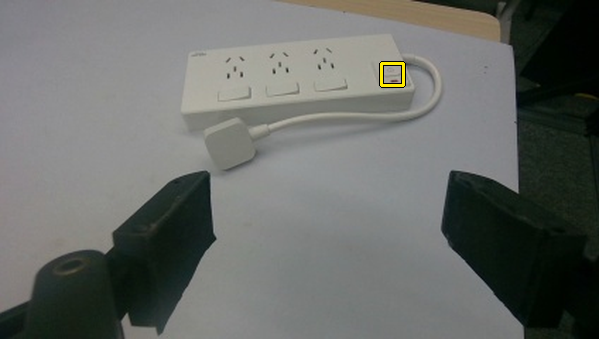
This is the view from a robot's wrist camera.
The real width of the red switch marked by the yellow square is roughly 1.2 inches.
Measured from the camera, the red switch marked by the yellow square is 11.2 inches away.
